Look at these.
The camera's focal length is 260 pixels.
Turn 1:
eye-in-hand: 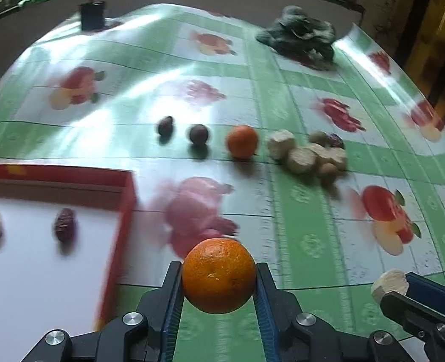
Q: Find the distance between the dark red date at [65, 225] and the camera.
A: about 18.4 centimeters
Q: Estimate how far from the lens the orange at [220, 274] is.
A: about 10.0 centimeters
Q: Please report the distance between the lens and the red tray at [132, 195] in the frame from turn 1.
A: about 21.5 centimeters
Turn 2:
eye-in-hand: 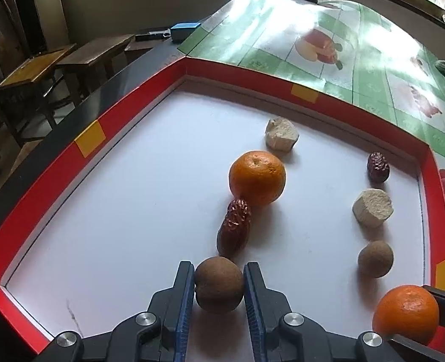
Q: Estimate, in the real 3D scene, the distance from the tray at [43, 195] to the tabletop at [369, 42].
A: about 53.8 centimeters
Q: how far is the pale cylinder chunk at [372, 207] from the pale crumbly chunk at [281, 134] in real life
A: about 8.4 centimeters
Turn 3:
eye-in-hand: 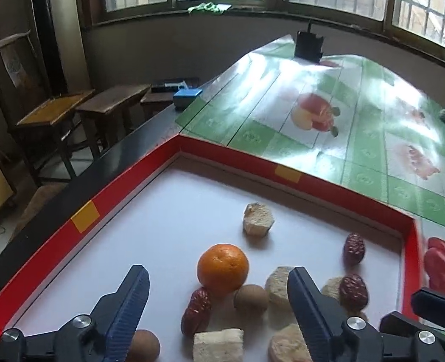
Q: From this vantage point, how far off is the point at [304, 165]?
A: about 30.2 centimeters
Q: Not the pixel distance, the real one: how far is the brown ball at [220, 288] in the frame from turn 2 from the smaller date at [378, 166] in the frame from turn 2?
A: about 15.7 centimeters
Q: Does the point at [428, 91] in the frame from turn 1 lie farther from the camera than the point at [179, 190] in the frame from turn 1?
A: yes
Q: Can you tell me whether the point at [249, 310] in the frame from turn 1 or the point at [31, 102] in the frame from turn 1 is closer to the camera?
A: the point at [249, 310] in the frame from turn 1
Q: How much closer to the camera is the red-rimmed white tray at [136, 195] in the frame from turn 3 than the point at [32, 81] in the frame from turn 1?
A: 6.7 centimeters
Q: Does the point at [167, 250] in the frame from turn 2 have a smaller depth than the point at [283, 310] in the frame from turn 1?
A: no
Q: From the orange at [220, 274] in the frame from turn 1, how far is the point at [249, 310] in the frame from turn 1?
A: about 9.7 centimeters
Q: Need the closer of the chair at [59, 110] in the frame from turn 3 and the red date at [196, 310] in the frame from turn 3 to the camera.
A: the red date
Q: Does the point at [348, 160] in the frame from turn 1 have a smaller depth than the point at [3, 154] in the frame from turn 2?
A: yes
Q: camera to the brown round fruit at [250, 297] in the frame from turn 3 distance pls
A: about 14.9 centimeters
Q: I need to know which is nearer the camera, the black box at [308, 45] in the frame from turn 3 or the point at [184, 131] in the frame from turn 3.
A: the point at [184, 131] in the frame from turn 3
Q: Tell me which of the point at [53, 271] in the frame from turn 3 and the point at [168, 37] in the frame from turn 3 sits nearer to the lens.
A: the point at [53, 271] in the frame from turn 3
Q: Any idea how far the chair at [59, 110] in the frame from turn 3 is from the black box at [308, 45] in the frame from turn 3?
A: about 126.6 centimeters
